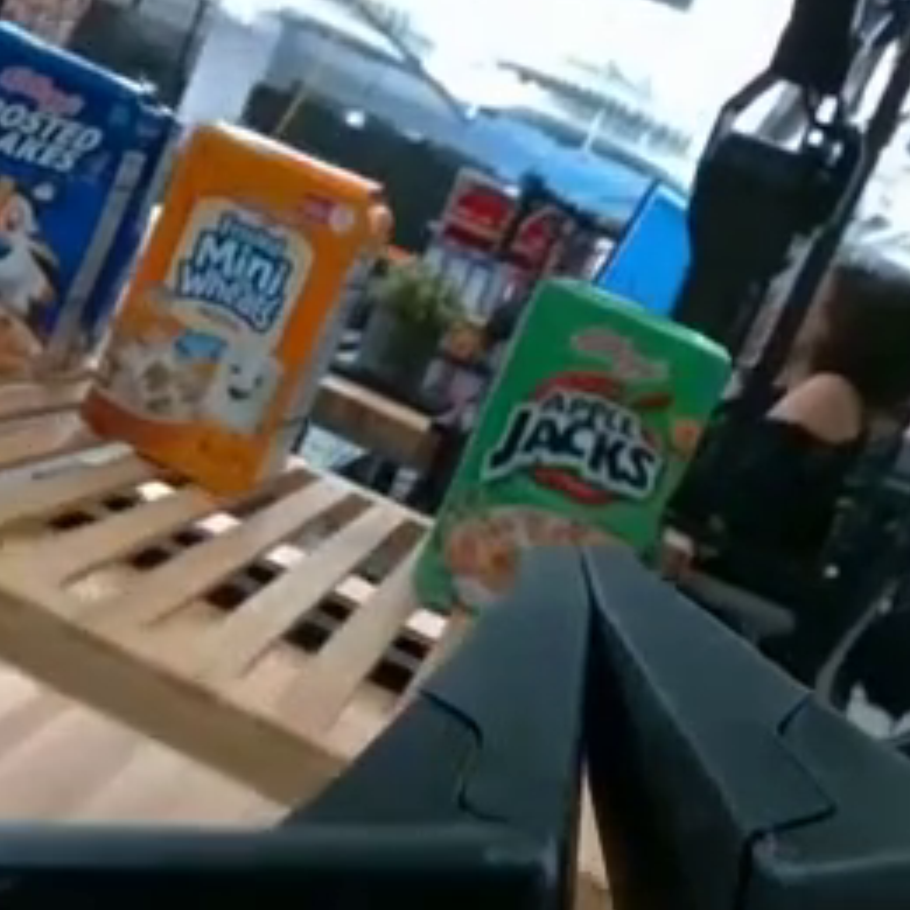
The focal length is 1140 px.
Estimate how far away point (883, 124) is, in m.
1.771
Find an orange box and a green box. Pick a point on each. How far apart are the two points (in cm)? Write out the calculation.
Orange box: at (239, 295), depth: about 41.6 cm
Green box: at (582, 453), depth: about 40.4 cm
Gap across the image: about 13.7 cm
Depth gap = 41.6 - 40.4 = 1.2 cm
Distance = sqrt(gap across the image^2 + depth gap^2) = sqrt(13.7^2 + 1.2^2) = 13.8 cm
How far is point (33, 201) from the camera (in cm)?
43.8
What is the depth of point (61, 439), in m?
0.405
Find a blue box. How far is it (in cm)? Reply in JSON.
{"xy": [19, 190], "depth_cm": 43.8}
